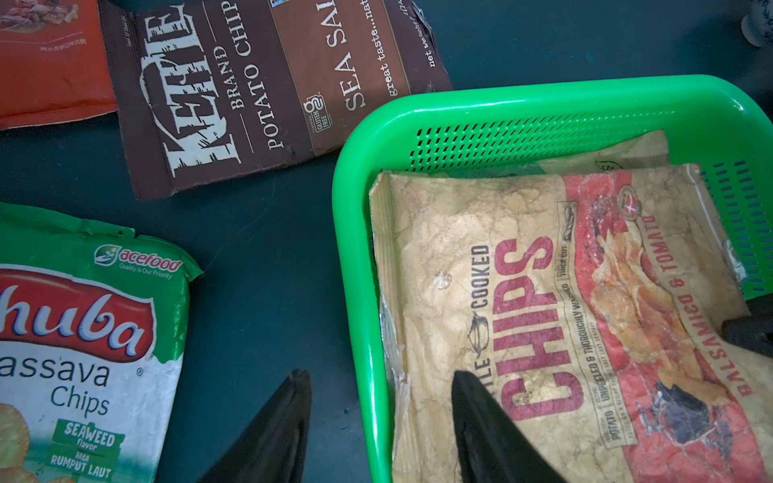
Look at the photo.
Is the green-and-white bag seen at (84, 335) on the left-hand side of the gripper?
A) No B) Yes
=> B
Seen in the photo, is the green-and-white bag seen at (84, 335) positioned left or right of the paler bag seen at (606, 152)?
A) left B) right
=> A
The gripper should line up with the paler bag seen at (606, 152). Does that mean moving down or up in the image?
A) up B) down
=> A
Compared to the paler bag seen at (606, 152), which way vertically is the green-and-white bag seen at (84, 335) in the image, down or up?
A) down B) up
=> A
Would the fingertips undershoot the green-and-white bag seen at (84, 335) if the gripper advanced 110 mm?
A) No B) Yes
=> A
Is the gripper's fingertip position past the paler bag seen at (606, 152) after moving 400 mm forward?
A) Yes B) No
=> A
